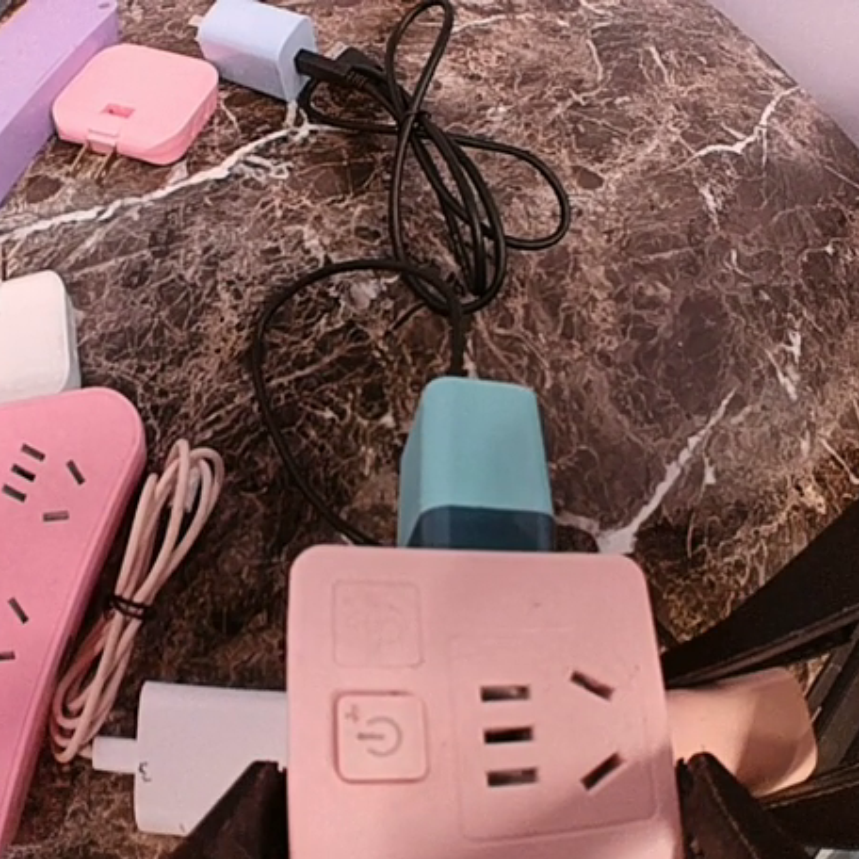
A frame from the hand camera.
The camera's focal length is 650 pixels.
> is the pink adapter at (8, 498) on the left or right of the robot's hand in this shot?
Left.
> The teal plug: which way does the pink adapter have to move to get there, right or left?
Right.
